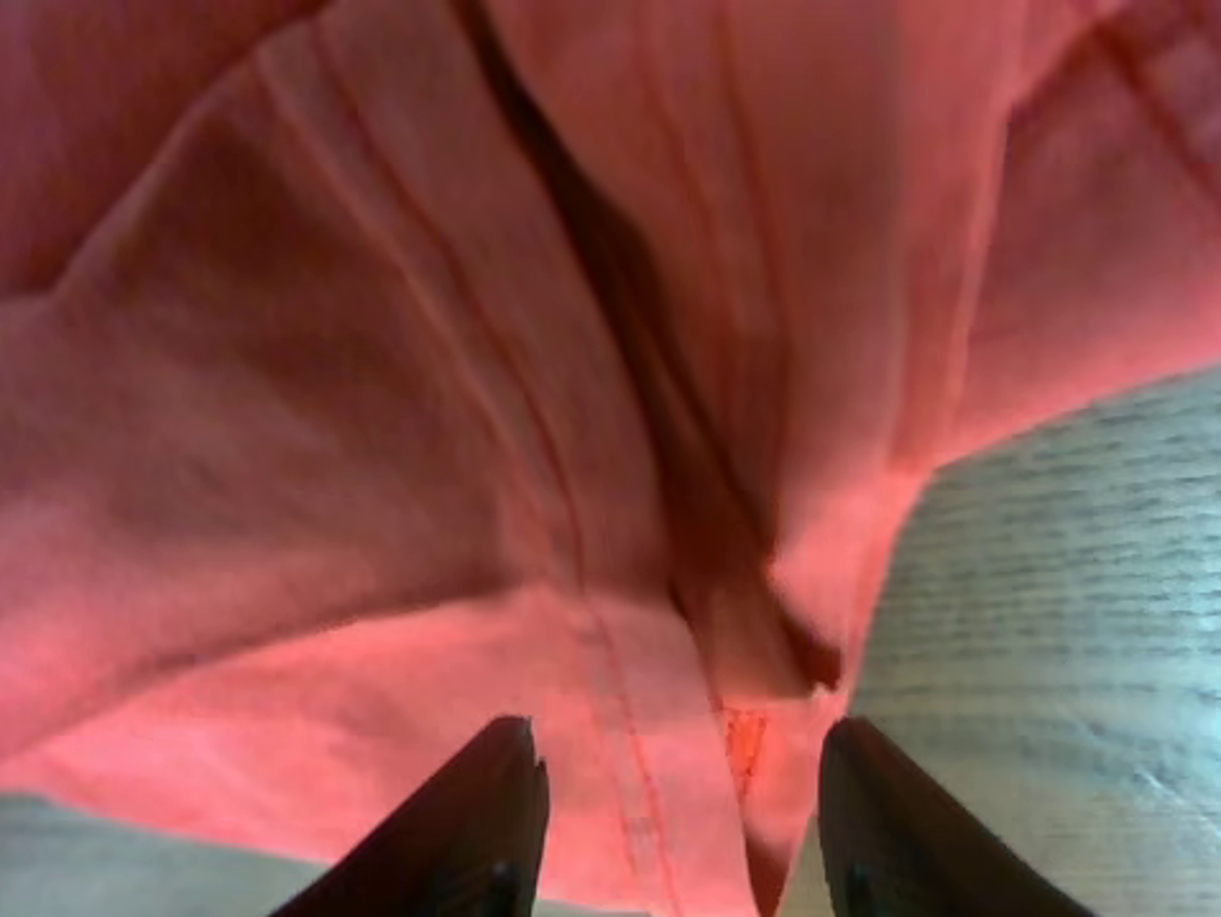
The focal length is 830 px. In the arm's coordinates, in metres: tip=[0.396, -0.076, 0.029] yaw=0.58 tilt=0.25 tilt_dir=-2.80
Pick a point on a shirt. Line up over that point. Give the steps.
Shirt: pixel (632, 486)
Spot straight below the gripper: (730, 614)
Offset right in the image ≈ -0.016 m
Offset up in the image ≈ 0.020 m
Image right, in the arm's axes = (cos(yaw), sin(yaw)) = (cos(0.58), sin(0.58)) = (0.836, 0.548)
Image up, in the arm's axes = (-sin(yaw), cos(yaw)) = (-0.548, 0.836)
Move = offset right * image right + offset up * image up = -0.016 * (0.836, 0.548) + 0.020 * (-0.548, 0.836) = (-0.024, 0.008) m
Goal = tip + move = (0.396, -0.076) + (-0.024, 0.008) = (0.372, -0.068) m
Length of the move = sqrt((-0.024)^2 + 0.008^2) = 0.025 m
Lined up before moving (within 0.02 m)? 0.025 >= 0.02, so no
